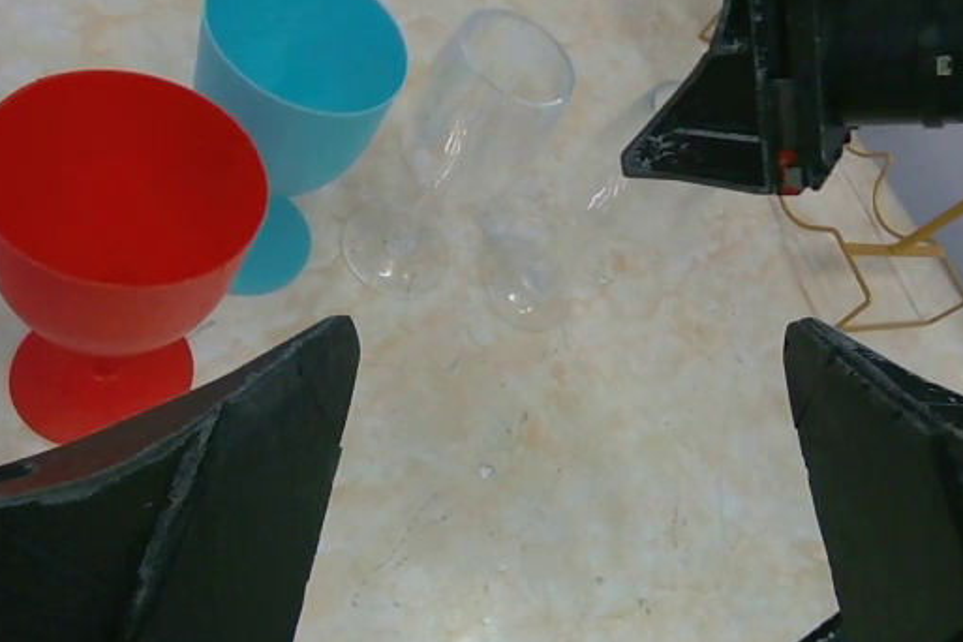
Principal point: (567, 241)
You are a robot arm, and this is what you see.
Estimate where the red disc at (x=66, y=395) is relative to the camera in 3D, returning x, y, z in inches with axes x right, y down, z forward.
(-8.9, 2.7, 12.9)
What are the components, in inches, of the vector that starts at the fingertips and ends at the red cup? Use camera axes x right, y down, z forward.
(-6.6, -1.5, 4.7)
